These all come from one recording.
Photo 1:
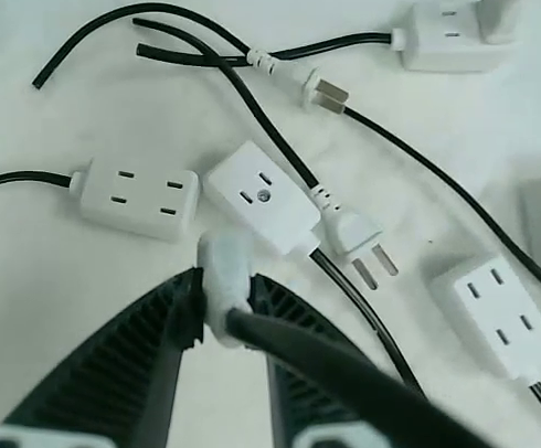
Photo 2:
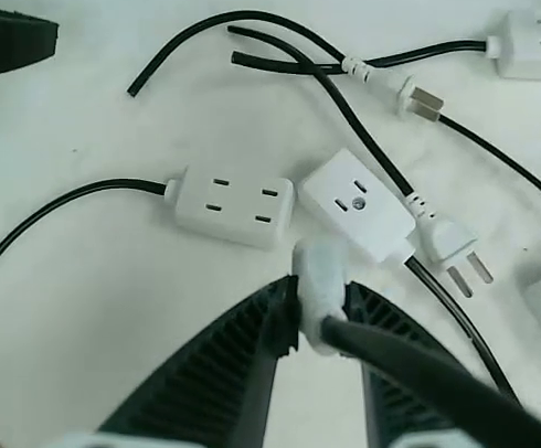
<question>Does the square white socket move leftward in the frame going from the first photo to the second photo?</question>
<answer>no</answer>
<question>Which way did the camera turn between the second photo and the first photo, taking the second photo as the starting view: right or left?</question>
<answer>right</answer>
